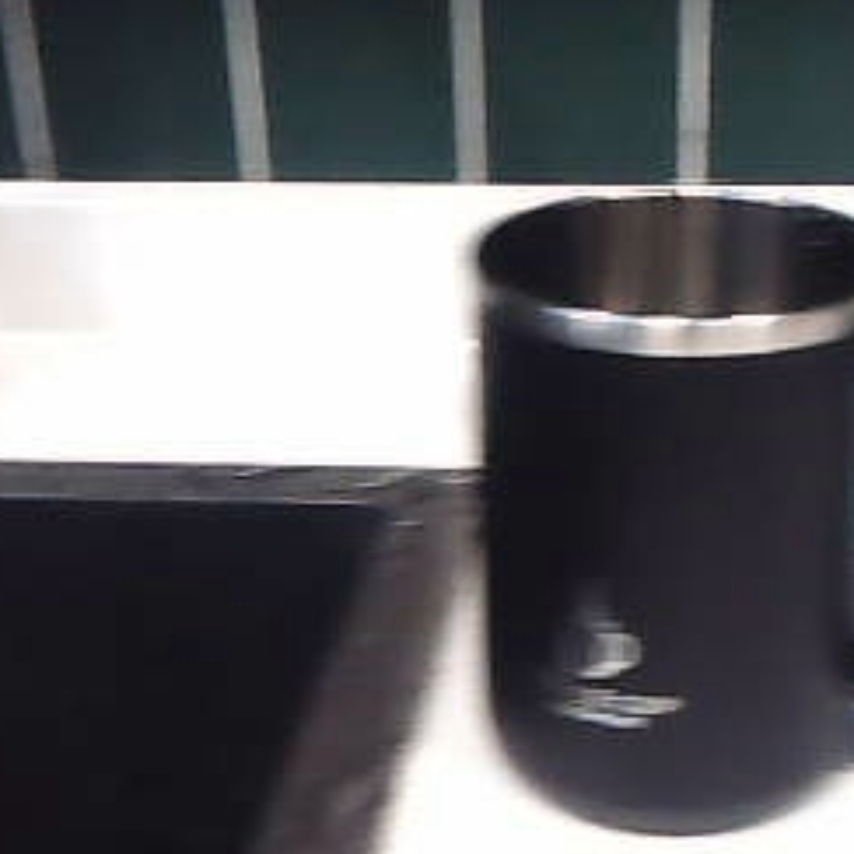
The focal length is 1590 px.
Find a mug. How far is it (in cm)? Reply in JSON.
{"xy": [691, 348], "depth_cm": 27.1}
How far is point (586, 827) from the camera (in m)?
0.318
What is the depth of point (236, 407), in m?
0.518
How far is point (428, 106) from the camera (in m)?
0.546
